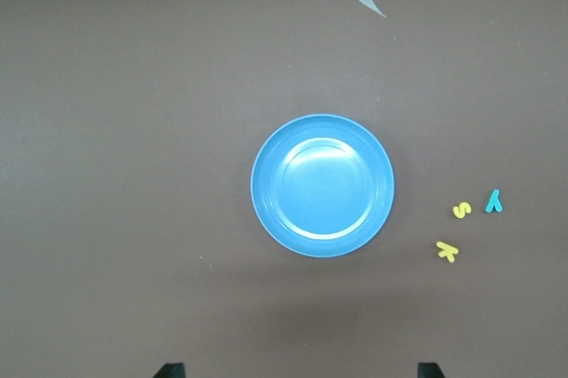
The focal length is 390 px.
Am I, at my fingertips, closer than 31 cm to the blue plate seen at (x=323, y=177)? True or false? false
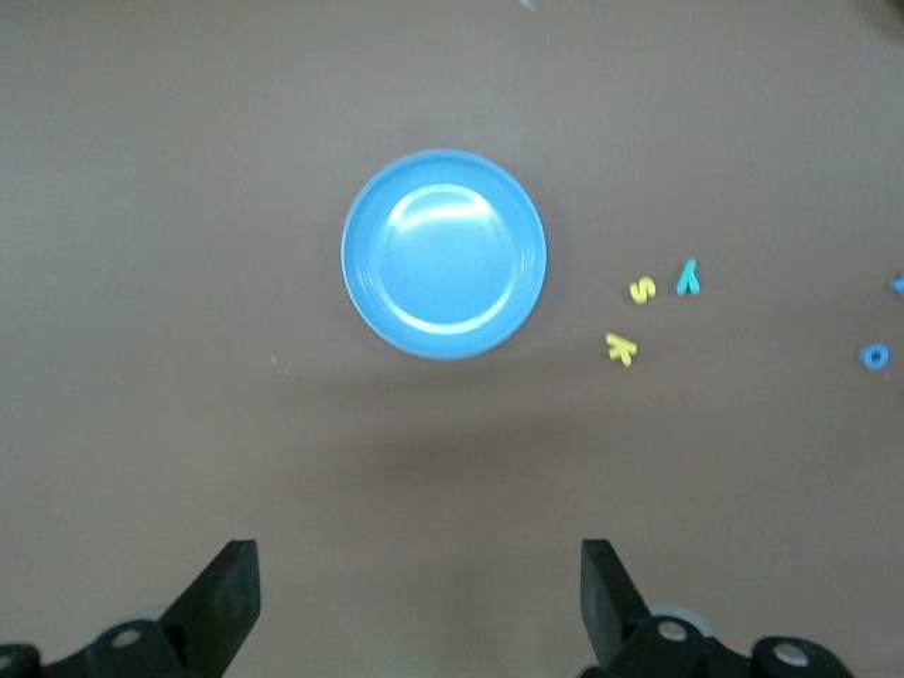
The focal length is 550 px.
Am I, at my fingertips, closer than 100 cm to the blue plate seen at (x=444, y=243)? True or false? true
